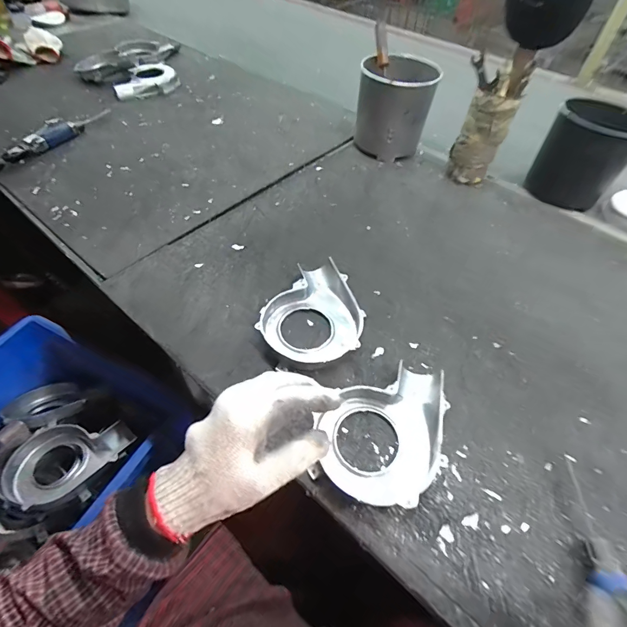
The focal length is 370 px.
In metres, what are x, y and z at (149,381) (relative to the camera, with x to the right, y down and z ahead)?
(-0.399, 0.165, 0.905)

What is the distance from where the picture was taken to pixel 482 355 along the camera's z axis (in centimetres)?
57.2

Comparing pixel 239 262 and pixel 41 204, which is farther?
pixel 41 204

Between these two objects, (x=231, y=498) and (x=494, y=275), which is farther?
(x=494, y=275)

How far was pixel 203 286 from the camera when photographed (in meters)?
0.621

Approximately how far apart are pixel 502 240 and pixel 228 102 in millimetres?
849

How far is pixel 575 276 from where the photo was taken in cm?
69.1

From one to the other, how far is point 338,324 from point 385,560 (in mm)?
310

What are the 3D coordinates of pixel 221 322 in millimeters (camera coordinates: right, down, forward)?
(-142, 15, 576)

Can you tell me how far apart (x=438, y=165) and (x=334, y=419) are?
2.357ft

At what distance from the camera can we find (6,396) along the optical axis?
764mm

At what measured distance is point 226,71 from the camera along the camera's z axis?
117.0 centimetres

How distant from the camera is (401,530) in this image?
41.8 centimetres

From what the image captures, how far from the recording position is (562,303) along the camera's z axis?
64.5 cm

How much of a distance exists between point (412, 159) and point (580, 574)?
859 mm

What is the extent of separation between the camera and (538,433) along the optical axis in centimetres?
49.7

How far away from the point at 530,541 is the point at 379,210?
0.606 metres

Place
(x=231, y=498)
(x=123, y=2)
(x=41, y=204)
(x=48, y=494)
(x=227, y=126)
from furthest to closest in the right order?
(x=123, y=2), (x=227, y=126), (x=41, y=204), (x=48, y=494), (x=231, y=498)

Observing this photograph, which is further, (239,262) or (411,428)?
(239,262)

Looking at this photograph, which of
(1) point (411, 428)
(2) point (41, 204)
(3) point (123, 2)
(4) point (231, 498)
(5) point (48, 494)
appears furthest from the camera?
(3) point (123, 2)

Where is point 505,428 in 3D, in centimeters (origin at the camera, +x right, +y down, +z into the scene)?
(25.8, 15.4, 49.8)

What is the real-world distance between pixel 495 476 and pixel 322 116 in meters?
0.957

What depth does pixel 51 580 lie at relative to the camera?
0.285 m
